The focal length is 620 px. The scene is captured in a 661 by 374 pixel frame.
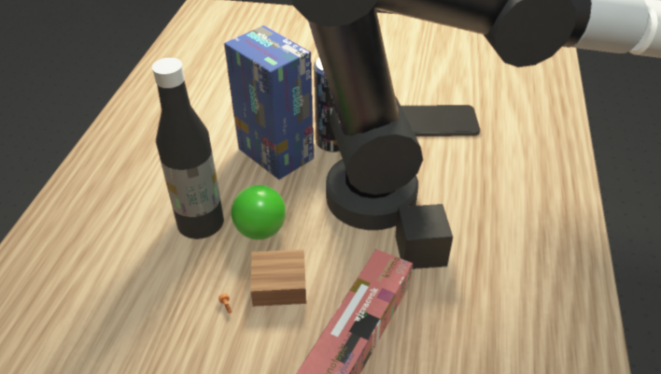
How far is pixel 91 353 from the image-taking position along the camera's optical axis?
65.0 centimetres

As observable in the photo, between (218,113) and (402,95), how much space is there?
290 millimetres

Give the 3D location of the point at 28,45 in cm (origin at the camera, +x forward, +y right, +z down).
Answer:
(243.5, -119.7, -56.1)

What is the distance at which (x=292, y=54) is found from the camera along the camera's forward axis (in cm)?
75.3

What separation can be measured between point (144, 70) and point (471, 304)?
67.2cm

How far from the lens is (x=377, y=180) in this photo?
2.387 feet

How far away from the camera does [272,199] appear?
0.731m

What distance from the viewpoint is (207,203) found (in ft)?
2.411

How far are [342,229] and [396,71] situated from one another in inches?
14.51

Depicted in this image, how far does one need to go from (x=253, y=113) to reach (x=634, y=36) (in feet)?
1.500

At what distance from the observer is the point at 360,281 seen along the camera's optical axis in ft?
2.196

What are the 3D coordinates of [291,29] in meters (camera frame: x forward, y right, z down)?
(1.141, -0.071, -0.289)

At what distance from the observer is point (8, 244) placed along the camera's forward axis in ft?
2.498

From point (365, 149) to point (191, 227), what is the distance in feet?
0.773

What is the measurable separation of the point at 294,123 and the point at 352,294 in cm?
25.5

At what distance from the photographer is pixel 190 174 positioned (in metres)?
0.694

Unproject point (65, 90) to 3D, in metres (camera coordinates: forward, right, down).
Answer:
(2.207, -0.950, -0.347)

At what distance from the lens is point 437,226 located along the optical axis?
0.709m
